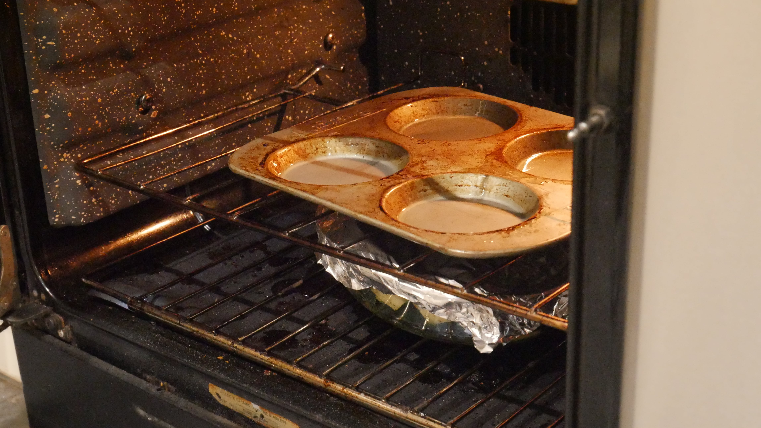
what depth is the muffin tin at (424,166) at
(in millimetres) 870
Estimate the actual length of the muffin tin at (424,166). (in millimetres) 249
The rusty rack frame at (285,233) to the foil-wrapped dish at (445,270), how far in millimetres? 120
